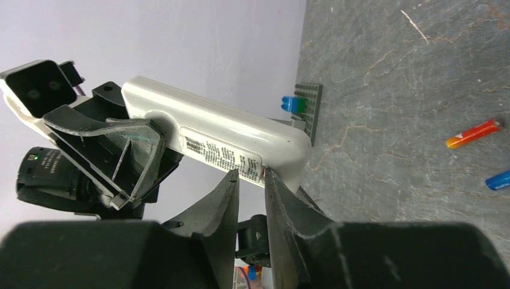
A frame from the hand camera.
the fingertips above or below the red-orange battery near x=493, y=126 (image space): below
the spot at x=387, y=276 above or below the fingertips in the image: below
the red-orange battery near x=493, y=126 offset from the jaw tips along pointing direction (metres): 0.061
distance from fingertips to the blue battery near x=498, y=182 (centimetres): 19.8
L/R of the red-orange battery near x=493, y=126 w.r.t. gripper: right
